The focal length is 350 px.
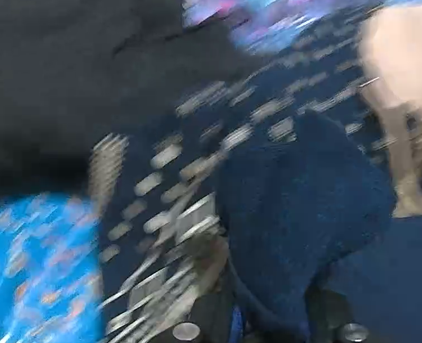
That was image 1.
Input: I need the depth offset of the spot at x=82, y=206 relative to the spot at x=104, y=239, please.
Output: 4.6 cm
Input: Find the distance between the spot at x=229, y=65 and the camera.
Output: 28.4 cm
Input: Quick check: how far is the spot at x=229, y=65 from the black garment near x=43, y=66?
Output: 15.2 cm
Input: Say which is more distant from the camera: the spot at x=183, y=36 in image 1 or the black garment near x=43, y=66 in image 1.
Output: the spot at x=183, y=36 in image 1
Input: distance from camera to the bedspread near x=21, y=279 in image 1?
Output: 21.8 cm
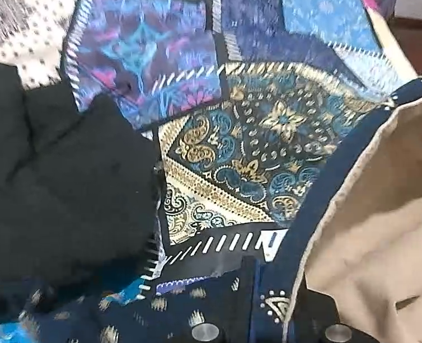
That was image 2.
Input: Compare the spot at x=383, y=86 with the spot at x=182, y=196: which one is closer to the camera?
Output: the spot at x=182, y=196
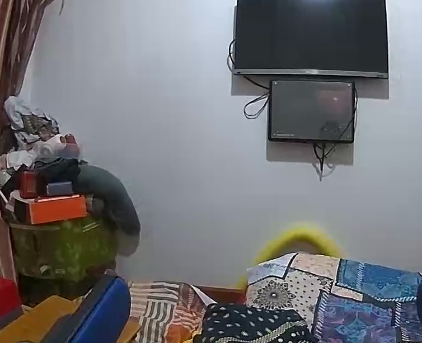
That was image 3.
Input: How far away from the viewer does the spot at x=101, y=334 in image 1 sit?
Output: 20.6 cm
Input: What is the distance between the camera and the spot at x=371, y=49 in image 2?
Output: 52.1 cm
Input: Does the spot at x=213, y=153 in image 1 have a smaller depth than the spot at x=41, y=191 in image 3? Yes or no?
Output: yes
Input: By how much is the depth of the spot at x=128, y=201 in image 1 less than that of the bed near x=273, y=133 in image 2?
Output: 9.4 cm
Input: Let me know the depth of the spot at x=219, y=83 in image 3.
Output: 163.1 cm
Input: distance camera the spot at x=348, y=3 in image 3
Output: 139.0 cm
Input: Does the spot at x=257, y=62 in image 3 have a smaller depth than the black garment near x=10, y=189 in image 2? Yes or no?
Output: no
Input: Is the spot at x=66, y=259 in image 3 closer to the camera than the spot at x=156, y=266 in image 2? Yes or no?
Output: no
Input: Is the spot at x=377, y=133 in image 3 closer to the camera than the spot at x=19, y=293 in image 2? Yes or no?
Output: no
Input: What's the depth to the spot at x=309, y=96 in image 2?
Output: 31.5 cm
